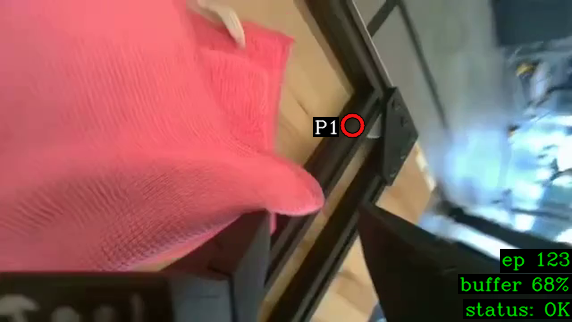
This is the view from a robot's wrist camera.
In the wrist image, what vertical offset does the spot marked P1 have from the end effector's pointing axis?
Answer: 0.003 m up
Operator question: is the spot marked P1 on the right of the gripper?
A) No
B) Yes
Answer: B)
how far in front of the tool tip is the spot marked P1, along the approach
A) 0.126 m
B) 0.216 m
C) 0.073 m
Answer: A)
